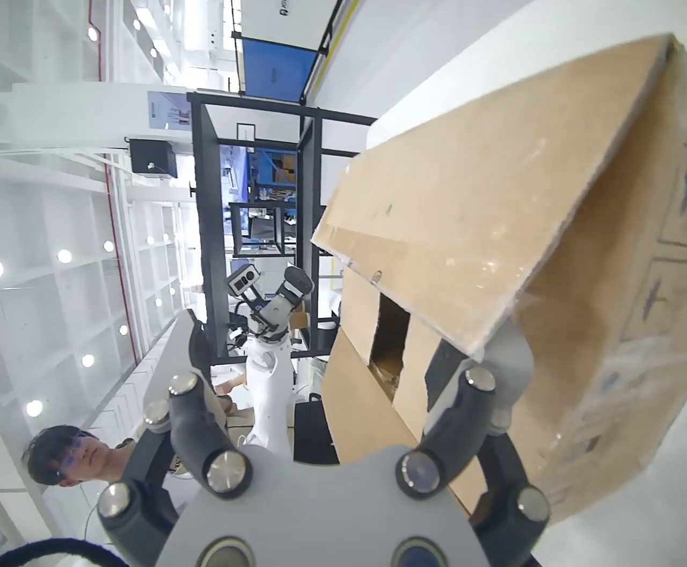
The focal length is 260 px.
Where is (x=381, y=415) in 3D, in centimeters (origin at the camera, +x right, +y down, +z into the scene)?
(4.5, 13.2, 24.5)

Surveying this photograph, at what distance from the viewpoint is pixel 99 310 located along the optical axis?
4145mm

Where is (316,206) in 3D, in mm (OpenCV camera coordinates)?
(-56, -214, 787)

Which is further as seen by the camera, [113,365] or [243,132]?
[113,365]

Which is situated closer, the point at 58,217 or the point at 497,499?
the point at 497,499

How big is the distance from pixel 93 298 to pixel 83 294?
0.684 ft

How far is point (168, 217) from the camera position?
4951 millimetres

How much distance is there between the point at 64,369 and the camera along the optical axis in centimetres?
339.1

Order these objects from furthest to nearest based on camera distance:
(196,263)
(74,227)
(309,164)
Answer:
1. (196,263)
2. (74,227)
3. (309,164)

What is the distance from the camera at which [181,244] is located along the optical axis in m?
5.10

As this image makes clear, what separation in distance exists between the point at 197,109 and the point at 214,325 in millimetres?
590

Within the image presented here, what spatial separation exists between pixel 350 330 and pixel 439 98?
1.310ft

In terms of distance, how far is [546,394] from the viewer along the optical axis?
0.12 m

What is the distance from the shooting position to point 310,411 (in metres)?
0.98

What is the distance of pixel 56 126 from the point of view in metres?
2.54

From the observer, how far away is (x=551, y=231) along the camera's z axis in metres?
0.08

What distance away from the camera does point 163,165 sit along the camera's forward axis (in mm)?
3041

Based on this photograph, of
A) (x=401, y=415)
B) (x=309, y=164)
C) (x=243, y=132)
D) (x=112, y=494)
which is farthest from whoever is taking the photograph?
(x=243, y=132)

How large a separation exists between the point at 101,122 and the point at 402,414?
3.97m

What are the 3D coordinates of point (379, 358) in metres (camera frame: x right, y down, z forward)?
(0.052, 0.097, 0.305)

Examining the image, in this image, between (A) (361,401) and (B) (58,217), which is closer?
(A) (361,401)

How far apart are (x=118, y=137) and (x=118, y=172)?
1.70 m

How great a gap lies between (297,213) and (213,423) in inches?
40.28
